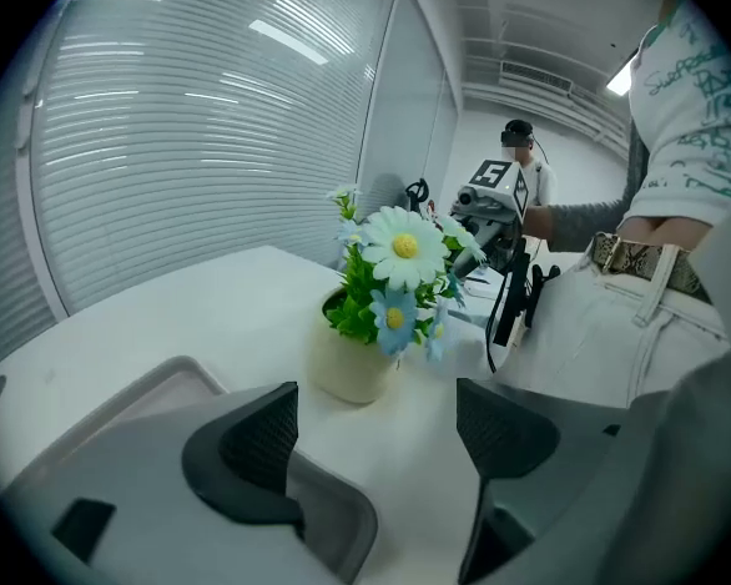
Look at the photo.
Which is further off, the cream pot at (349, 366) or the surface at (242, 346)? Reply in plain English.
Comparing the surface at (242, 346) and the cream pot at (349, 366), the more distant object is the surface at (242, 346).
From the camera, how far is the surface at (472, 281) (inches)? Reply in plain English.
From the viewpoint of this photo, the surface at (472, 281) is 24.8in away.
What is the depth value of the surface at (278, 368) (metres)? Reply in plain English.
Seen from the camera, the surface at (278, 368) lies at a depth of 0.192m.
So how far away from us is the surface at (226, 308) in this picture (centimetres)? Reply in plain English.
The surface at (226, 308) is at a depth of 25.8cm.
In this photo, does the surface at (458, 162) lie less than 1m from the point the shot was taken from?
Nope.
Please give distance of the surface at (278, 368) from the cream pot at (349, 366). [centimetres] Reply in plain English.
Going straight from the surface at (278, 368) to the cream pot at (349, 366) covers 10.0cm.
